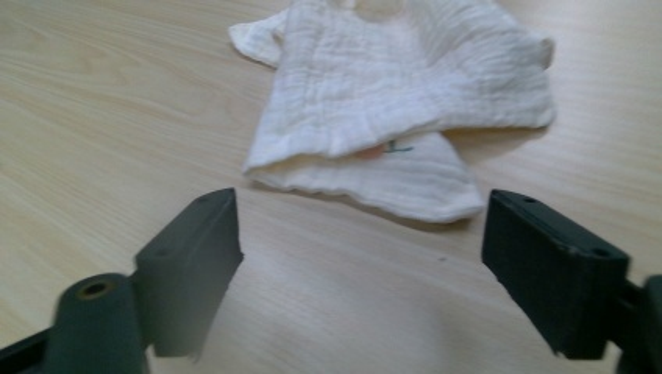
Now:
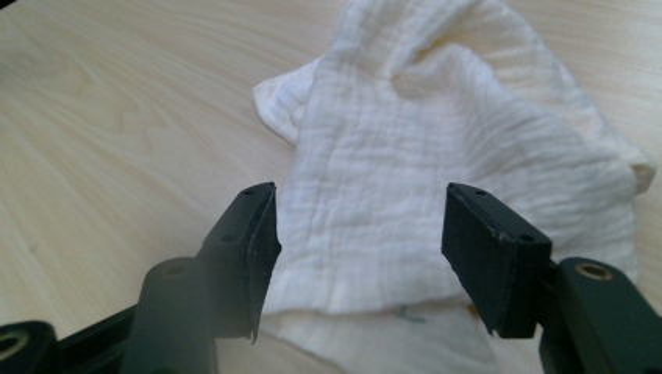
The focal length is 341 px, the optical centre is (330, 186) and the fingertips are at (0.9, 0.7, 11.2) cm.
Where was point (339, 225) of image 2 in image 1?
[328, 98]
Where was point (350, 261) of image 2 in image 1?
[342, 122]
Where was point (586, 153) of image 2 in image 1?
[509, 25]
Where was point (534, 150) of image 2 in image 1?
[474, 25]
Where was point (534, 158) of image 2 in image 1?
[475, 30]
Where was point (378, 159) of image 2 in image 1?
[354, 55]
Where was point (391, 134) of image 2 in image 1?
[361, 40]
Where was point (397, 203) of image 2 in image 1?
[374, 83]
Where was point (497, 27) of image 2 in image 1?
out of view
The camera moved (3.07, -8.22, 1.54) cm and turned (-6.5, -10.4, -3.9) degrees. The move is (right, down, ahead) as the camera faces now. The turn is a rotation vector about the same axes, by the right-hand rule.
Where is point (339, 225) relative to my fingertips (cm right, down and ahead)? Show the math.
In image 1: (328, 98)
Lens distortion: small
Corrected for the turn = (328, 98) rotated by (6.5, 10.4, 3.9) degrees = (399, 56)
Parallax in y = 56 - 225 = -169 px
Pixels from centre = 56 - 186 = -130 px
Depth = (focal length * move down - pixels from centre * move ahead) / parallax = (341 * (-8.22) - (-130) * 1.54) / (-169) = (-2803.02 - (-200.2)) / (-169) = -2602.82 / (-169) = 15.4 cm
Right of the camera = (x - centre x) * depth / focal length = (339 - 330) * 15.4 / 341 = 0.4 cm
Down from the camera = (y - centre y) * depth / focal length = (225 - 186) * 15.4 / 341 = 1.8 cm
From the fingertips = (right, down, depth) - fingertips = (0.4, 1.8, 15.4) - (0.9, 0.7, 11.2) = (-0.5, 1.1, 4.2) cm
Between the fingers? no
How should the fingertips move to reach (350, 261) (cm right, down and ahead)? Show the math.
In image 1: (342, 122)
Lens distortion: small
Corrected for the turn = (342, 122) rotated by (6.5, 10.4, 3.9) degrees = (412, 82)
Parallax in y = 82 - 261 = -179 px
Pixels from centre = 82 - 186 = -104 px
Depth = (focal length * move down - pixels from centre * move ahead) / parallax = (341 * (-8.22) - (-104) * 1.54) / (-179) = (-2803.02 - (-160.16)) / (-179) = -2642.86 / (-179) = 14.8 cm
Right of the camera = (x - centre x) * depth / focal length = (350 - 330) * 14.8 / 341 = 0.9 cm
Down from the camera = (y - centre y) * depth / focal length = (261 - 186) * 14.8 / 341 = 3.3 cm
From the fingertips = (right, down, depth) - fingertips = (0.9, 3.3, 14.8) - (0.9, 0.7, 11.2) = (0.0, 2.6, 3.6) cm
Between the fingers? no
